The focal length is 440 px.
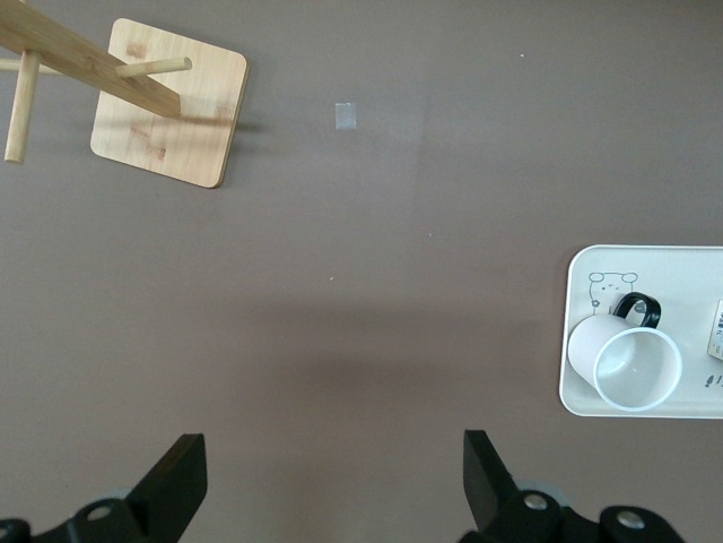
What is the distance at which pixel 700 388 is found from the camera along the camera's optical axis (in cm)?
55.6

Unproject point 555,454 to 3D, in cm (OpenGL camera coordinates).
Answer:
(25.0, -23.3, -57.2)

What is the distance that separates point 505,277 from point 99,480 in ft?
1.983

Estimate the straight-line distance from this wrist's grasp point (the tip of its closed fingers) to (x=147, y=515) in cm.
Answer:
6.9

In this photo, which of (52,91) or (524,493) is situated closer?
(524,493)

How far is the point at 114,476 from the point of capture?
1.937ft

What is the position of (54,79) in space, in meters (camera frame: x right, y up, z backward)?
(-0.372, 0.236, -0.521)

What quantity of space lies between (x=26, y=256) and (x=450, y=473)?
24.22 inches

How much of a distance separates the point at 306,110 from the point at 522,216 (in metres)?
0.289

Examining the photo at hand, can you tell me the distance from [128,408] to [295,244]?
1.035 ft

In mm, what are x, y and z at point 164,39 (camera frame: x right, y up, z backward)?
(-233, 275, -503)

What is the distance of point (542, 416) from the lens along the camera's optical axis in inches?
22.26

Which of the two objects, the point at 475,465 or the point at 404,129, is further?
the point at 404,129

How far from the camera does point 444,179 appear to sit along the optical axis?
527 mm

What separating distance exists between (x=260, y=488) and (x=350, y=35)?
0.585 m

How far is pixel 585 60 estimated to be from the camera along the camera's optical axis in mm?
505

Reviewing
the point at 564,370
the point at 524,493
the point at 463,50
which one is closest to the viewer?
the point at 524,493

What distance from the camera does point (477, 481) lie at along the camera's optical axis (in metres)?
0.132

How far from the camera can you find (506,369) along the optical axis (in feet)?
1.829

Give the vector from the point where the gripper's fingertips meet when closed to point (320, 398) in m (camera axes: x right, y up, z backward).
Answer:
(-0.048, -0.096, -0.404)

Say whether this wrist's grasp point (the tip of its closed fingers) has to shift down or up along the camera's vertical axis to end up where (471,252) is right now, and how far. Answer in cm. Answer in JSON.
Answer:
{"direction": "up", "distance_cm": 9.1}

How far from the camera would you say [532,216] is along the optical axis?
53.1cm

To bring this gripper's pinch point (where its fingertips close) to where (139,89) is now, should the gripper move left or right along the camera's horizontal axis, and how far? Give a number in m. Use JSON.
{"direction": "left", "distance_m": 0.210}

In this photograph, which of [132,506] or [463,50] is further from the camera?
[463,50]

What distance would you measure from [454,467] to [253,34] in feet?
1.953

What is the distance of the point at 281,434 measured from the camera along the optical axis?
57.7 cm

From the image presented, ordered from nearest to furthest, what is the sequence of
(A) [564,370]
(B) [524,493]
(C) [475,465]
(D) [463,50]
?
(B) [524,493] < (C) [475,465] < (D) [463,50] < (A) [564,370]
